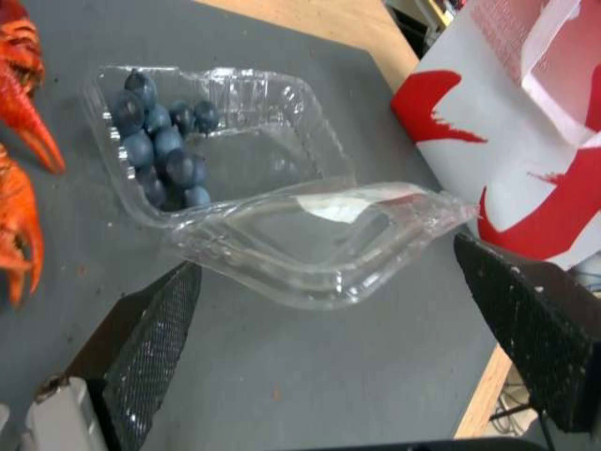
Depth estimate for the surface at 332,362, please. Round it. 22 cm from the camera.
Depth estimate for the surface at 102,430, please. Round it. 7 cm from the camera.
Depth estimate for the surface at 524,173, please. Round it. 37 cm from the camera.
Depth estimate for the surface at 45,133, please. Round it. 16 cm from the camera.
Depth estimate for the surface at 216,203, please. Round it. 21 cm from the camera.
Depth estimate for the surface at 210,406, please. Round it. 17 cm from the camera.
